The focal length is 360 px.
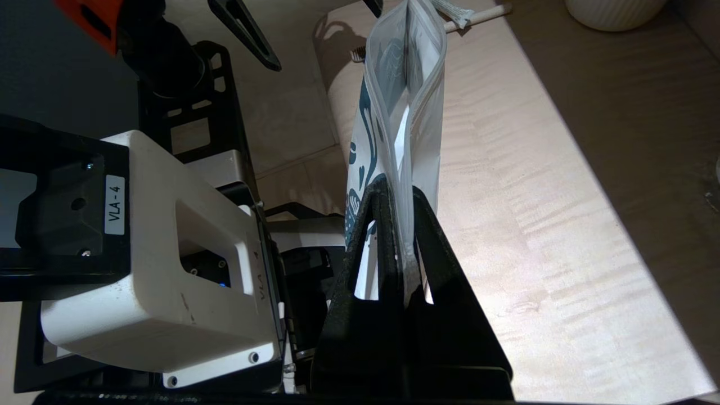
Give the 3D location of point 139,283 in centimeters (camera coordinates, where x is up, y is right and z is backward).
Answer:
(-4.8, -13.3, -21.4)

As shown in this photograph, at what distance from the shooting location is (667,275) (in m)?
0.280

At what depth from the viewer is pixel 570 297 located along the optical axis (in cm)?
28.7

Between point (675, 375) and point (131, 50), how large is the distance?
663 millimetres

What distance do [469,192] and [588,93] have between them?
6.03 inches

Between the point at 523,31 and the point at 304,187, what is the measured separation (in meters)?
0.936

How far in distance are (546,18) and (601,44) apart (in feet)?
0.205

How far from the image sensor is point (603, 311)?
0.279 meters

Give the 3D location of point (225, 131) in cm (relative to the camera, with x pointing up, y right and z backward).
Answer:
(10.4, -20.1, -53.0)

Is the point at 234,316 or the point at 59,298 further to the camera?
the point at 234,316

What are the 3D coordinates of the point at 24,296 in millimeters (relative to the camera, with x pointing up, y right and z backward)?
(-50, -180, -190)

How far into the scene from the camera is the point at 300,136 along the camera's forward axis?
1.313 m

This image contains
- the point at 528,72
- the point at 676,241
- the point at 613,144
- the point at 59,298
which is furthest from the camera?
the point at 528,72

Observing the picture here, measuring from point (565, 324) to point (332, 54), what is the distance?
36.1 cm

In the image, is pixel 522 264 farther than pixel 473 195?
No

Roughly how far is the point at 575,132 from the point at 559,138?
0.049ft

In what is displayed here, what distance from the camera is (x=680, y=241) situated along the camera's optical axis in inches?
11.33

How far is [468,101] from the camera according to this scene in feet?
1.200

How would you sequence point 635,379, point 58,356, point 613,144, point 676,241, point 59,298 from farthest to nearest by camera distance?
point 58,356
point 613,144
point 676,241
point 635,379
point 59,298

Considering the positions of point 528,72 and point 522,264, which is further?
point 528,72

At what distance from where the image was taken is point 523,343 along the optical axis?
0.281m

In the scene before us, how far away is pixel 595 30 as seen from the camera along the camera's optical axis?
1.211ft

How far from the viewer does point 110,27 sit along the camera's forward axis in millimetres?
442
